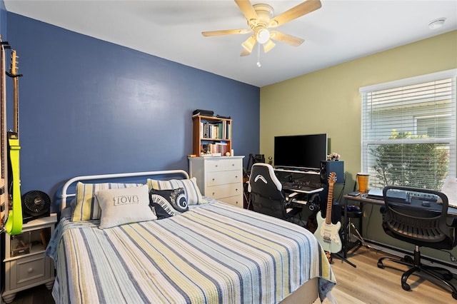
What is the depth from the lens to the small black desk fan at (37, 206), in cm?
212.7
